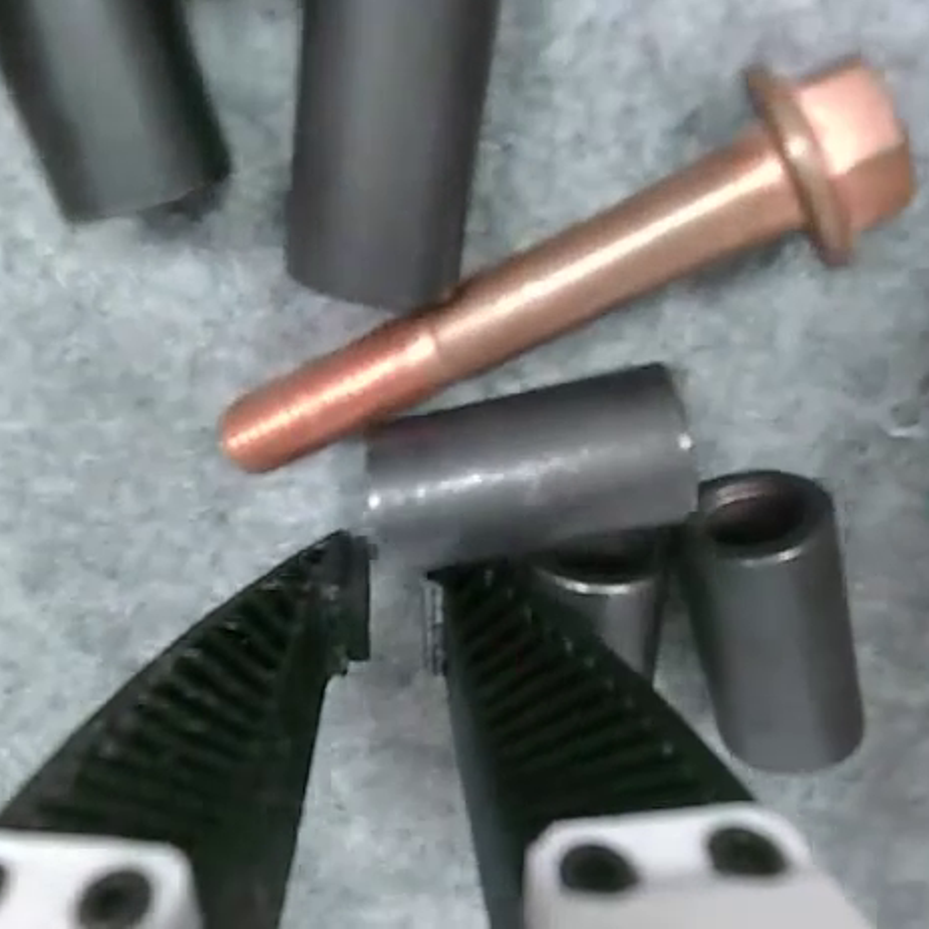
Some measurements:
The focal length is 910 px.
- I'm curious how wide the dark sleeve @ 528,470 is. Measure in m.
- I'd say 0.017 m.
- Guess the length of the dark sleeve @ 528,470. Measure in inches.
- 1.4 in end to end.
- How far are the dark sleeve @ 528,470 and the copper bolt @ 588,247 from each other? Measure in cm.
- About 2.4 cm.
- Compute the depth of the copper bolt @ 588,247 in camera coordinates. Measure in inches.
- Its depth is about 3.5 in.
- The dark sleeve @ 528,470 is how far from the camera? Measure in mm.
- Maybe 97 mm.
